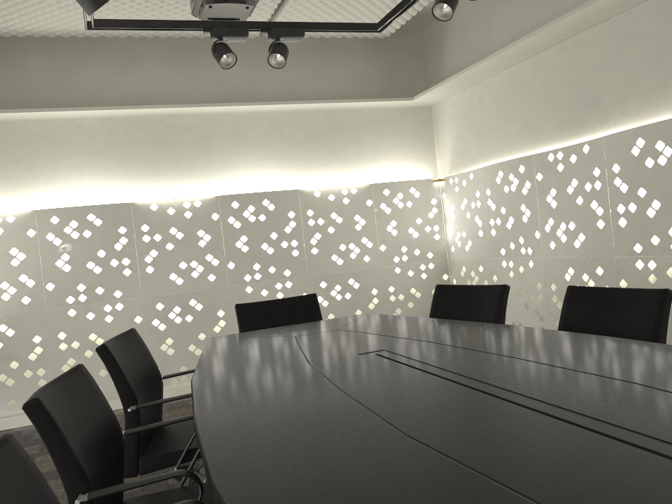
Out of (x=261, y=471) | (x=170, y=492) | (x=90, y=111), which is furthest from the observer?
(x=90, y=111)

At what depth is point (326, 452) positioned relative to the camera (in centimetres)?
108

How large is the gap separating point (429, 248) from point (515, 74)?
1.52 metres

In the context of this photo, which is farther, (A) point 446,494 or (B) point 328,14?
(B) point 328,14

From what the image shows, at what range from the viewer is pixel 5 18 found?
361 centimetres

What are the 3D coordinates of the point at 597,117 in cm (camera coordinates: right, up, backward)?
(145, 75, -347)

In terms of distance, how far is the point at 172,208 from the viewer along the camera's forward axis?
171 inches

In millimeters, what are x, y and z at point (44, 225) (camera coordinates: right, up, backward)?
(-1900, 174, -4062)

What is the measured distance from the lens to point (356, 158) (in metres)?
4.96

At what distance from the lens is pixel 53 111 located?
401 cm

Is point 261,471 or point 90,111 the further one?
point 90,111

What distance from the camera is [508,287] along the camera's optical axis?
258cm

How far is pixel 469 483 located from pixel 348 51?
4496 mm

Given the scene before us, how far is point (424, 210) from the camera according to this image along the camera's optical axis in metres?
4.99

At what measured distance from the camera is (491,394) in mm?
1338

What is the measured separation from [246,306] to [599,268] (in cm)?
203

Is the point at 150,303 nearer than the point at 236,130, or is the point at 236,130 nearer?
the point at 150,303

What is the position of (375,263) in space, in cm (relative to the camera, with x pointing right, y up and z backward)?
(31, -9, -484)

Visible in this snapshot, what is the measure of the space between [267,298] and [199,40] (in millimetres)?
1950

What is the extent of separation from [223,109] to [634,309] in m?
3.26

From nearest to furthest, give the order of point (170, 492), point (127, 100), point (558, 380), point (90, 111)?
1. point (558, 380)
2. point (170, 492)
3. point (90, 111)
4. point (127, 100)

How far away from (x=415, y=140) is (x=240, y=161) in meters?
1.47

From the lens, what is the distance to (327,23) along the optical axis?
3138mm
